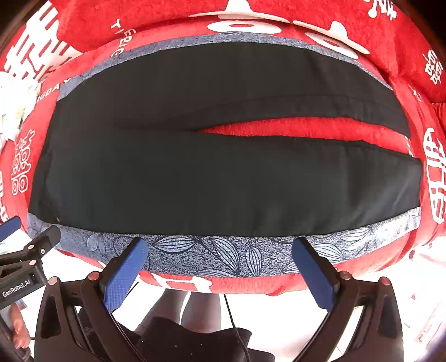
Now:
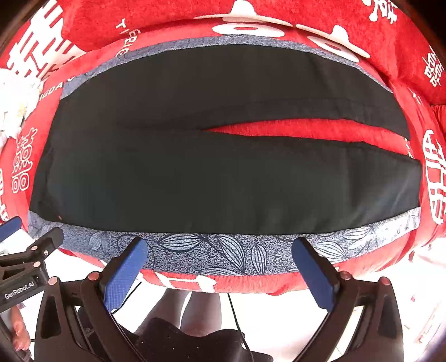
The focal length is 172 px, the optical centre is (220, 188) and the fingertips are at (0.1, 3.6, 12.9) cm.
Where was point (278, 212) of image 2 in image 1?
[275, 212]
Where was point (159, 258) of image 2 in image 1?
[155, 259]
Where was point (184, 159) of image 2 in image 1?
[178, 160]
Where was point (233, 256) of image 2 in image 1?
[227, 258]
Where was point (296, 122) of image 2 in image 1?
[292, 120]
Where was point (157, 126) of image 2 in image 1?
[153, 127]
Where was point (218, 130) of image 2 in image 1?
[211, 131]
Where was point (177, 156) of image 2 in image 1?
[171, 157]
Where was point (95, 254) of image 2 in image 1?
[93, 256]
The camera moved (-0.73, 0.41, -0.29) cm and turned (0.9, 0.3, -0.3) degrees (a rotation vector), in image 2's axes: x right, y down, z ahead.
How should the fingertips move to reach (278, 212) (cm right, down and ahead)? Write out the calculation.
In image 1: (275, 212)
Lens distortion: small
With the camera's turn undone = (275, 212) rotated by (-0.9, -0.3, 0.3) degrees = (274, 215)
Disparity in x = 274 - 278 = -4 px, too small to triangulate
Depth: about 16.4 cm
Right of the camera: about 5.8 cm
Down from the camera: about 2.3 cm
From the fingertips = (right, down, depth) - fingertips = (5.8, 2.3, 16.4) - (0.1, 3.6, 12.9) = (5.7, -1.3, 3.5) cm
Between the fingers? no
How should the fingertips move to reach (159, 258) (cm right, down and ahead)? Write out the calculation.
In image 1: (155, 259)
Lens distortion: too large to triangulate
Depth: about 18.0 cm
Right of the camera: about -7.0 cm
Down from the camera: about 8.1 cm
From the fingertips = (right, down, depth) - fingertips = (-7.0, 8.1, 18.0) - (0.1, 3.6, 12.9) = (-7.1, 4.5, 5.1) cm
Between the fingers? no
